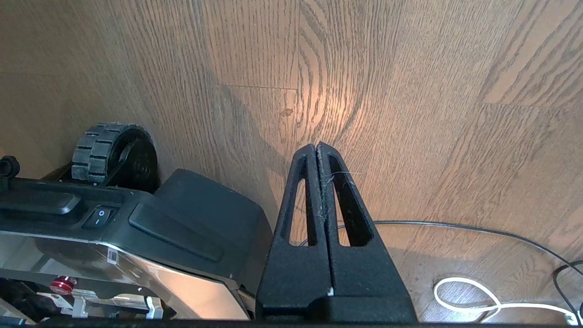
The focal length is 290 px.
What is the depth value of point (212, 256)? No need to be exact.
about 0.38 meters
I want to know how far point (511, 285) is from the camera. No need to be exact.
about 0.66 meters
Quick one: depth of point (133, 72)? No need to be exact.
about 0.44 meters
So how far is point (460, 200) from point (510, 38)? No need to be exact.
about 0.27 meters
Which one is more in the foreground, point (456, 273) or point (510, 38)?
point (510, 38)
Tell me the distance from the camera to point (460, 200). No need to be exact.
about 0.51 meters
What's the depth of point (54, 203) in this frame? No need to be exact.
about 0.33 meters
How far from point (133, 72) is point (456, 273)? No need to be exact.
about 0.75 meters
